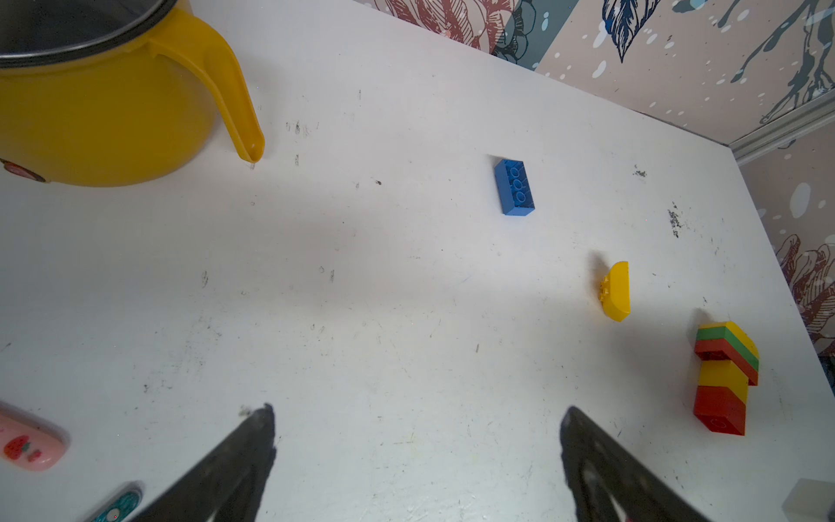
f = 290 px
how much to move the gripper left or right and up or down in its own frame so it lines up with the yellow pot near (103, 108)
left: 18.1 cm, up: 8.3 cm
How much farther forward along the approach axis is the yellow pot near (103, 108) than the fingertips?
12.5 cm
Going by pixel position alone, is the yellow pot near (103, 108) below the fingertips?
no
